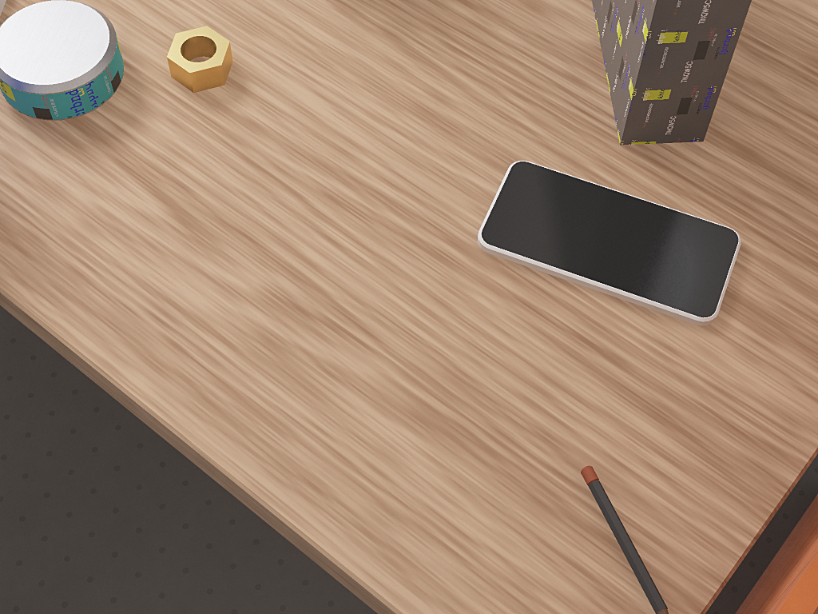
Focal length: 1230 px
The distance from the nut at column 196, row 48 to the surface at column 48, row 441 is 704 millimeters.
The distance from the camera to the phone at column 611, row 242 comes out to 777 millimeters.
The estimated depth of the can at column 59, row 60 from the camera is 815 millimeters.
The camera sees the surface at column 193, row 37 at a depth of 849 millimeters.
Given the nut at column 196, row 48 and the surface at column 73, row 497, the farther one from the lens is the surface at column 73, row 497.
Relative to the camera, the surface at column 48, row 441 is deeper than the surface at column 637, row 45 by 649 millimeters.
